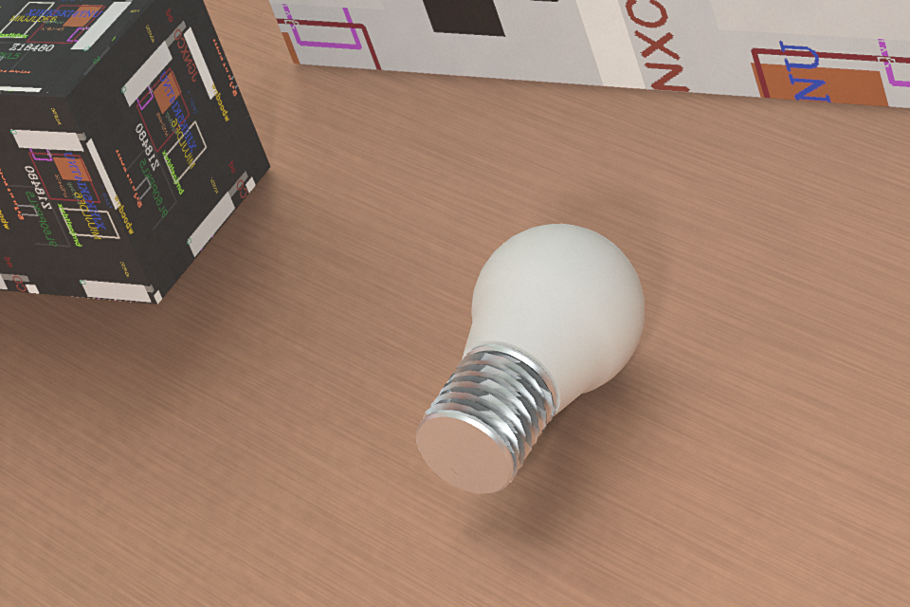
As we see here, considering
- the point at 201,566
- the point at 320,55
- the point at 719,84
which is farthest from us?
the point at 320,55

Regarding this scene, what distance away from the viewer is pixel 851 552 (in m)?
0.691

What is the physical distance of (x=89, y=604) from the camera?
758mm

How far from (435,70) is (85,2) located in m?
0.110

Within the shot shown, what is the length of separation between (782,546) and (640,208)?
148 mm

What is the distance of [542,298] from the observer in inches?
29.11

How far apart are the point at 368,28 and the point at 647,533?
0.797 ft

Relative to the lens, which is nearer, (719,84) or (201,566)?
(201,566)

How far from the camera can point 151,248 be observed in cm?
84.9

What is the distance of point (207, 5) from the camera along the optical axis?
983 millimetres

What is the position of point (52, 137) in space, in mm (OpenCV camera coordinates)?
(-106, -44, 828)

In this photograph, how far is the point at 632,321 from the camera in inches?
29.46

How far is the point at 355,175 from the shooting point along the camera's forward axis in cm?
87.7

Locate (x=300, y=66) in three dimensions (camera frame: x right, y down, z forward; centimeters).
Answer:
(-4.6, -7.0, 93.4)

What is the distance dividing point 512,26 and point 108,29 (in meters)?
0.116

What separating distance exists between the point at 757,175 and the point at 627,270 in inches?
3.17

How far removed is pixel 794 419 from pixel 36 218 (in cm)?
23.3

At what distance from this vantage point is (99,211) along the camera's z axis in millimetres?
839

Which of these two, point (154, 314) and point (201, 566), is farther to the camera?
point (154, 314)

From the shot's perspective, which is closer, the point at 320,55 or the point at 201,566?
the point at 201,566

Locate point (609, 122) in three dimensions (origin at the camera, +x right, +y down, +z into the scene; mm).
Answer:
(42, -49, 859)

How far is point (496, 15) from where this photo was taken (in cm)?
87.8

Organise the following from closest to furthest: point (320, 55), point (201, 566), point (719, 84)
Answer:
point (201, 566) → point (719, 84) → point (320, 55)
